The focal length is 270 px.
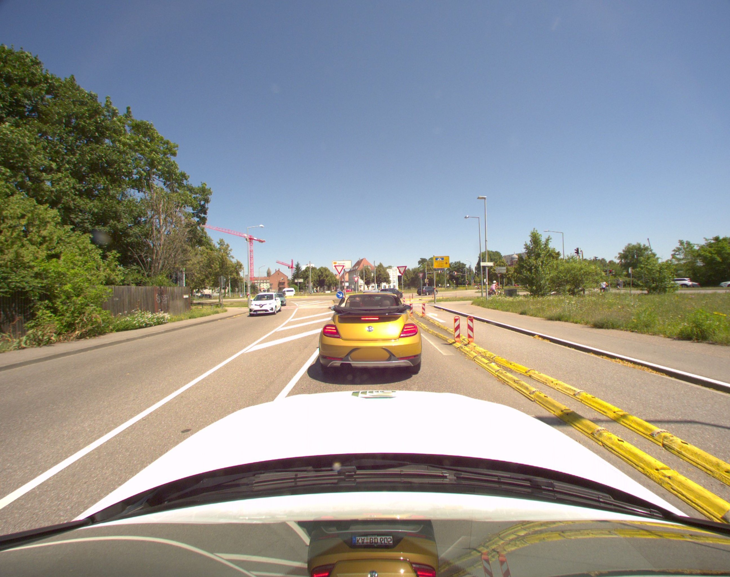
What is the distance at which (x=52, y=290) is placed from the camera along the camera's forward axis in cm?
970

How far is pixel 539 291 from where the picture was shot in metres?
24.2

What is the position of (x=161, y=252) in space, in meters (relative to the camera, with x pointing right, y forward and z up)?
(-13.24, 17.31, 2.13)

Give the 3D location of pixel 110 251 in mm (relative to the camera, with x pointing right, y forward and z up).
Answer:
(-14954, 15727, 1990)

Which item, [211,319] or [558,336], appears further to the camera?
[211,319]

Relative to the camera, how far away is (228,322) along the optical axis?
1543 centimetres

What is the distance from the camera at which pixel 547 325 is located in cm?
945

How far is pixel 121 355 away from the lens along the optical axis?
7489mm

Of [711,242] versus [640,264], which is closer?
[640,264]

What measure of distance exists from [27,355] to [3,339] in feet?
6.65

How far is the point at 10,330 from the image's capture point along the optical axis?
28.2 ft

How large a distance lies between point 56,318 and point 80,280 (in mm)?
1569

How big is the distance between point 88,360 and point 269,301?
12.3 meters

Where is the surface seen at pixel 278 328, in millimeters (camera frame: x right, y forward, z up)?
(-3852, 11482, -1719)

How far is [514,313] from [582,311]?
112 inches

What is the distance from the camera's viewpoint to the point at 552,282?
22.9 m

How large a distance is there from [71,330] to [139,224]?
1379 cm

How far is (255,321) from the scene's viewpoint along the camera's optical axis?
14.9 metres

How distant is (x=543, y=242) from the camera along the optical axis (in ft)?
74.7

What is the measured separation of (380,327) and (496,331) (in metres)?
6.41

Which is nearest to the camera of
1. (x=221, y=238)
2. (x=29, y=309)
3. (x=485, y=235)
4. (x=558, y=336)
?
(x=558, y=336)

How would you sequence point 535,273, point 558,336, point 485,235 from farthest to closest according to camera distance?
1. point 535,273
2. point 485,235
3. point 558,336

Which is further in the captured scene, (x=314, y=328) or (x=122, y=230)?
(x=122, y=230)
